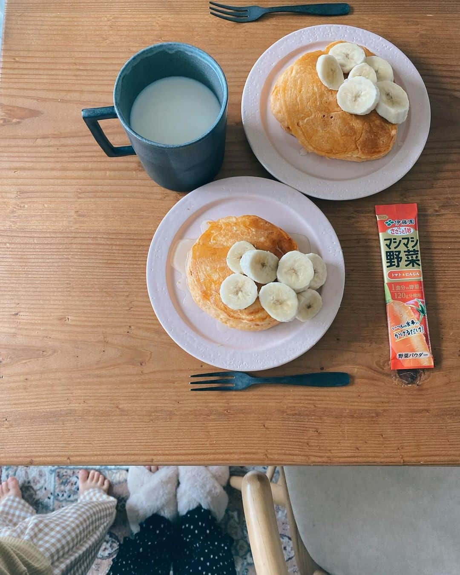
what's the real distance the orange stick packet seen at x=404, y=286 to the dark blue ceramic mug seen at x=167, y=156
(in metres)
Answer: 0.240
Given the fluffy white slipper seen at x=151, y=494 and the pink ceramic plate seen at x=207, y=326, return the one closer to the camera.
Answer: pink ceramic plate
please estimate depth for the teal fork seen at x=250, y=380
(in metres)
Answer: 0.504
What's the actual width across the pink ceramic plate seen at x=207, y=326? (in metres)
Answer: 0.175
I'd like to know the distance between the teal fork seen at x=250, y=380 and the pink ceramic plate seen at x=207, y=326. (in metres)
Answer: 0.060
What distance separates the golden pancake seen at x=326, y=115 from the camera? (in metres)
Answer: 0.508
